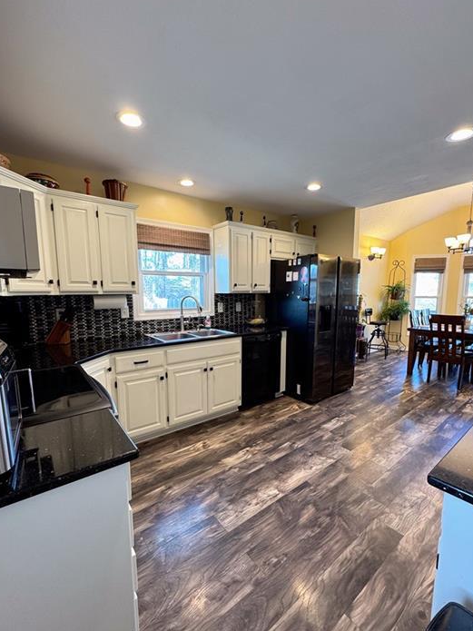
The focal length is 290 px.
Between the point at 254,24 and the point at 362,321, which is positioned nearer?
the point at 254,24

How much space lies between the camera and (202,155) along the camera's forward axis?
2.45 metres

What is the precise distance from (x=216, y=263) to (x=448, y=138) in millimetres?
2401

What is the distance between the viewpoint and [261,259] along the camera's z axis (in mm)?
3694

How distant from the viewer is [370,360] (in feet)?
18.5

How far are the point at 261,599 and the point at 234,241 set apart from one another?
121 inches

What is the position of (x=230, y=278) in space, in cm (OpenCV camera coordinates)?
(-7, -43, 341)

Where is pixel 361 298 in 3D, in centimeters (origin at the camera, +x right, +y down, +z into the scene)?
(269, -35, 615)

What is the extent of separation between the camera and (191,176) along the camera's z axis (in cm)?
287

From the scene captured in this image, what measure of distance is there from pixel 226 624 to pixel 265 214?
13.5 ft

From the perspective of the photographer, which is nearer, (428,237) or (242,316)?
(242,316)

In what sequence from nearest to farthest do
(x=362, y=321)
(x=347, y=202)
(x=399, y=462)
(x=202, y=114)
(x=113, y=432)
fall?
(x=113, y=432) < (x=202, y=114) < (x=399, y=462) < (x=347, y=202) < (x=362, y=321)

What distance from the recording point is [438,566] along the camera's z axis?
782 mm

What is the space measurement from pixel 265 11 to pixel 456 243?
4925mm

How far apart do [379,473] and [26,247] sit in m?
2.83

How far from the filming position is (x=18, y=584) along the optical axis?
2.35ft

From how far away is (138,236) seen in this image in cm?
304

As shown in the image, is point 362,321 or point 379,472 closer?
point 379,472

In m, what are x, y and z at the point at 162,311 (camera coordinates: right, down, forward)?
(-0.84, -0.03, 3.29)

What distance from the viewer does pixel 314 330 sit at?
3373 mm

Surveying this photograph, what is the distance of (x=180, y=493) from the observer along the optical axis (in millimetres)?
1935

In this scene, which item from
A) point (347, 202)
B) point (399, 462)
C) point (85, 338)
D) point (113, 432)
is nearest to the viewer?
point (113, 432)

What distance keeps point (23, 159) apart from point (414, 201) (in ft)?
20.0
